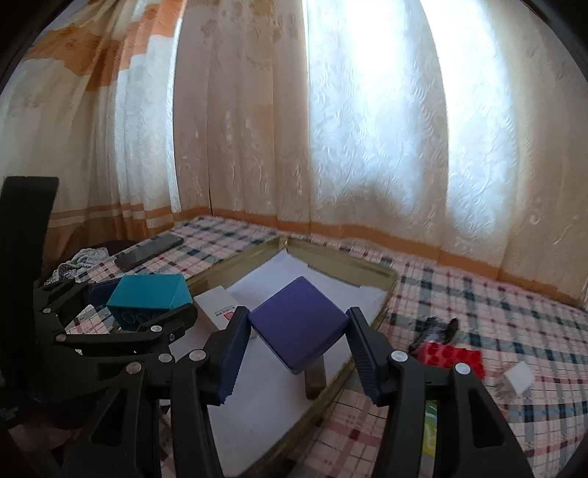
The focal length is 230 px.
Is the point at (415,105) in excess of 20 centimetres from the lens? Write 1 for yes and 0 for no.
1

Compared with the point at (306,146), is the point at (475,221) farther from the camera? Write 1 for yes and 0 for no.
0

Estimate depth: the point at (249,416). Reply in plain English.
About 14.5 centimetres.

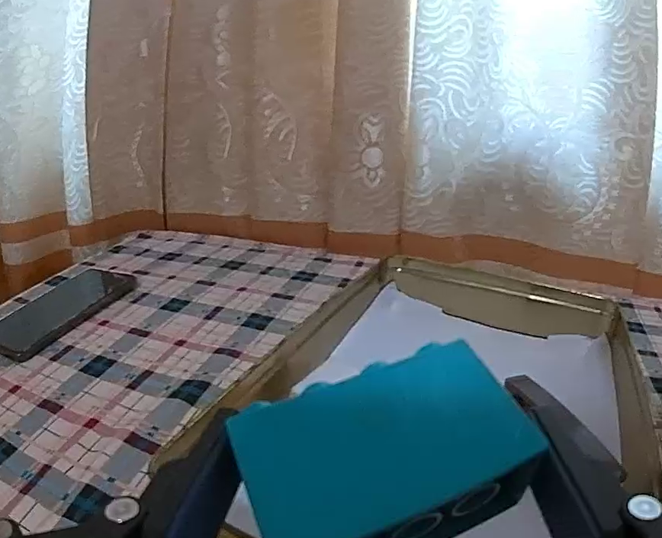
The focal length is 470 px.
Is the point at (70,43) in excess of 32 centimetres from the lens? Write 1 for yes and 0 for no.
1

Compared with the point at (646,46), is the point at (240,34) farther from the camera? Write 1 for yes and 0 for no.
1

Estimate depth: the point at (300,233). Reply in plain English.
About 55.4 centimetres.

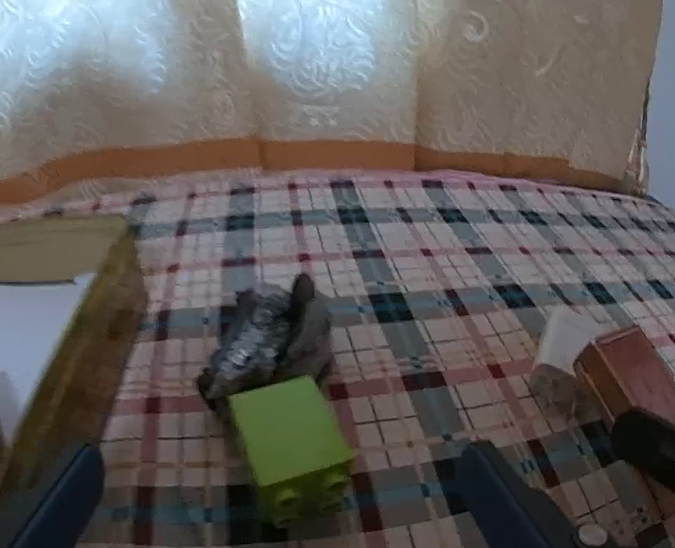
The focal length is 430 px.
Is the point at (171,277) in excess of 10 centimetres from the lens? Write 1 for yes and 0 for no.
1

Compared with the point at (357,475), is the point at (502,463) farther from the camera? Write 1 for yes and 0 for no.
0

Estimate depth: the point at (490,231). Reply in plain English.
About 32.5 centimetres.

